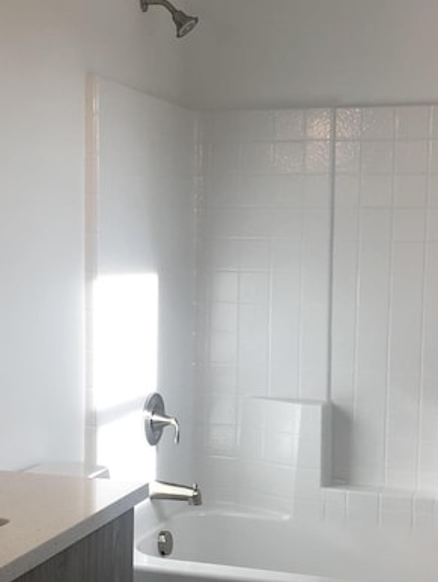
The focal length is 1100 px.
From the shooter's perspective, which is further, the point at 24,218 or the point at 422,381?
the point at 422,381

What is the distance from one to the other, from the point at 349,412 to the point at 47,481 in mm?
2001

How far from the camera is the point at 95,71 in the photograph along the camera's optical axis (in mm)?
3295

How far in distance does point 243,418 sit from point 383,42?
1422 millimetres

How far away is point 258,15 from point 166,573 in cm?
202

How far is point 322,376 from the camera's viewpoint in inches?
155

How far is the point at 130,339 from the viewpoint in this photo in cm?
355

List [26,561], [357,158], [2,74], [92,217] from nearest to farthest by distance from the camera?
1. [26,561]
2. [2,74]
3. [92,217]
4. [357,158]

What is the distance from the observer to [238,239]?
4.05 metres

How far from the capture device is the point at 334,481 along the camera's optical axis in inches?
155

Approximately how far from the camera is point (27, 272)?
2926mm

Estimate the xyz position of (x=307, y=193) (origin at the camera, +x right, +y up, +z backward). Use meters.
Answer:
(0.32, 0.35, -3.95)

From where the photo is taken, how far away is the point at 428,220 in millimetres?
3806

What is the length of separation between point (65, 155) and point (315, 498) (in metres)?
1.54

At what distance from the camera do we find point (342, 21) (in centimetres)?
391

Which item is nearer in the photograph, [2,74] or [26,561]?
[26,561]

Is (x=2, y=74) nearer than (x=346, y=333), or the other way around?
(x=2, y=74)

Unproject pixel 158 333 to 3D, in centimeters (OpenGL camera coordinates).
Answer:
(-21, -15, -379)

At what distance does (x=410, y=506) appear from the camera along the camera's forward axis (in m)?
3.77

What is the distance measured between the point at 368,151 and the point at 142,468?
134cm

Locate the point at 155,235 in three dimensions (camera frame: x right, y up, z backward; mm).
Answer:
(-213, 186, -3749)

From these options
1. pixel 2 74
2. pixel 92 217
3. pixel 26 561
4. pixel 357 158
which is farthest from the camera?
pixel 357 158

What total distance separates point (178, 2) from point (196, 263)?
937 mm
